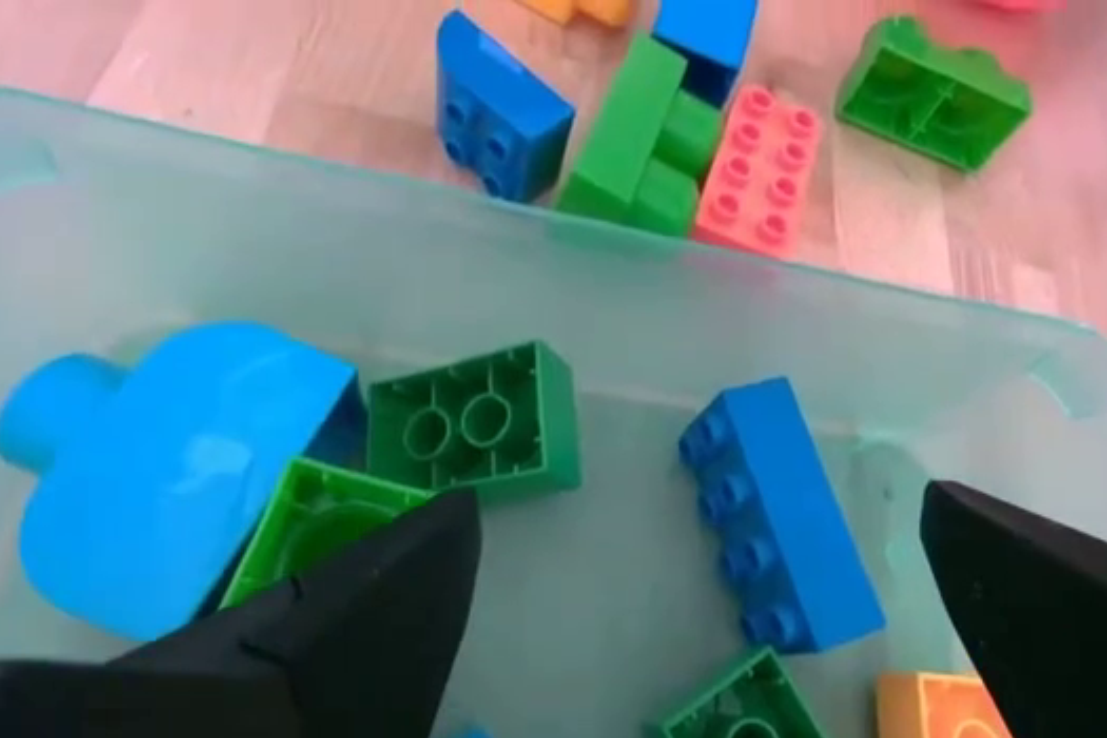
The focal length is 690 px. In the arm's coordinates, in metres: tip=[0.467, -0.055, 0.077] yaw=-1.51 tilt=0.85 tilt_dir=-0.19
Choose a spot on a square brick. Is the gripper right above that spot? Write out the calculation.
Square brick: pixel (471, 418)
Going straight down, the gripper lands at: (593, 591)
Error right in the picture ≈ -0.035 m
Error up in the picture ≈ 0.033 m
Picture right, in the arm's axes = (cos(yaw), sin(yaw)) = (cos(-1.51), sin(-1.51)) = (0.061, -0.998)
Picture up, in the arm's axes = (-sin(yaw), cos(yaw)) = (0.998, 0.061)
Move = error right × picture right + error up × picture up = -0.035 × (0.061, -0.998) + 0.033 × (0.998, 0.061) = (0.031, 0.037) m
Target = tip + move = (0.467, -0.055) + (0.031, 0.037) = (0.498, -0.018) m
Distance to move = √(0.031² + 0.037²) = 0.048 m
Lined up (within 0.02 m)? 0.048 ≥ 0.02, so no
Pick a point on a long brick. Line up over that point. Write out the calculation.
Long brick: pixel (783, 517)
Going straight down, the gripper lands at: (593, 591)
Error right in the picture ≈ 0.039 m
Error up in the picture ≈ 0.013 m
Picture right, in the arm's axes = (cos(yaw), sin(yaw)) = (cos(-1.51), sin(-1.51)) = (0.061, -0.998)
Picture up, in the arm's axes = (-sin(yaw), cos(yaw)) = (0.998, 0.061)
Move = error right × picture right + error up × picture up = 0.039 × (0.061, -0.998) + 0.013 × (0.998, 0.061) = (0.015, -0.038) m
Target = tip + move = (0.467, -0.055) + (0.015, -0.038) = (0.482, -0.093) m
Distance to move = √(0.015² + (-0.038)²) = 0.041 m
Lined up before moving (within 0.02 m)? 0.041 ≥ 0.02, so no
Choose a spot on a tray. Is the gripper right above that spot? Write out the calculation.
Tray: pixel (1008, 361)
Going straight down, the gripper lands at: (593, 591)
Error right in the picture ≈ 0.094 m
Error up in the picture ≈ 0.051 m
Picture right, in the arm's axes = (cos(yaw), sin(yaw)) = (cos(-1.51), sin(-1.51)) = (0.061, -0.998)
Picture up, in the arm's axes = (-sin(yaw), cos(yaw)) = (0.998, 0.061)
Move = error right × picture right + error up × picture up = 0.094 × (0.061, -0.998) + 0.051 × (0.998, 0.061) = (0.057, -0.091) m
Target = tip + move = (0.467, -0.055) + (0.057, -0.091) = (0.524, -0.146) m
Distance to move = √(0.057² + (-0.091)²) = 0.107 m
Lined up (within 0.02 m)? 0.107 ≥ 0.02, so no
